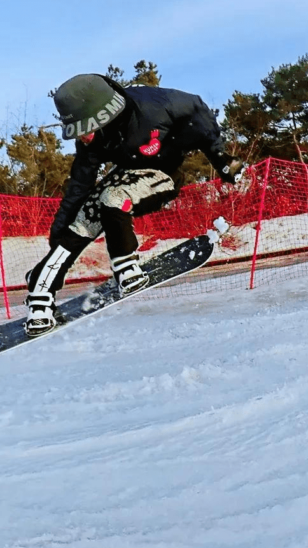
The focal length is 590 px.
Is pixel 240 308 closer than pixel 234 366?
No

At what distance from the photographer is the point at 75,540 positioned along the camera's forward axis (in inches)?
95.0

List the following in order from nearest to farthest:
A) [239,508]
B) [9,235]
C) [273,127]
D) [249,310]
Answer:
[239,508], [249,310], [9,235], [273,127]

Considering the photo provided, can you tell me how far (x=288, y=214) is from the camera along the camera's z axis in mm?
13644

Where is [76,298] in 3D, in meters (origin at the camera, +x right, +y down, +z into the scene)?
(-0.64, 0.19, 4.86)

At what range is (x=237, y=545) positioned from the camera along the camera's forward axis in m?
2.34

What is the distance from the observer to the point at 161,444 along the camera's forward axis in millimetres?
3159

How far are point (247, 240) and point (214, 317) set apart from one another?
6.51 meters

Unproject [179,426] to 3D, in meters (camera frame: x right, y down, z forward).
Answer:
(0.13, 0.82, 3.31)

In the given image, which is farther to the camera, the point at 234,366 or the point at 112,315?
the point at 112,315

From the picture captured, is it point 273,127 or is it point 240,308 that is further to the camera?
point 273,127

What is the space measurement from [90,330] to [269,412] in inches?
90.5

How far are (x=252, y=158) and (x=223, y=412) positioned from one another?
20476mm

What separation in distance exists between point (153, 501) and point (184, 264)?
7.37ft

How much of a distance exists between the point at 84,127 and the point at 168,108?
2.20ft

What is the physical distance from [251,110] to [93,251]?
43.7 ft

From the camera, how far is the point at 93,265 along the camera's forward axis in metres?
12.6

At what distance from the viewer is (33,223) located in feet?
38.5

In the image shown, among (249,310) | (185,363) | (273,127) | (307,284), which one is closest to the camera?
(185,363)

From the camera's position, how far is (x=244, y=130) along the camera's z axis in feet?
78.3

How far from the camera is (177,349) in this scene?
4648 mm

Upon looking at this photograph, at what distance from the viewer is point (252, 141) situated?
23.7 meters

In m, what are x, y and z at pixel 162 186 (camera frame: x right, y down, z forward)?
(0.06, -0.62, 4.14)
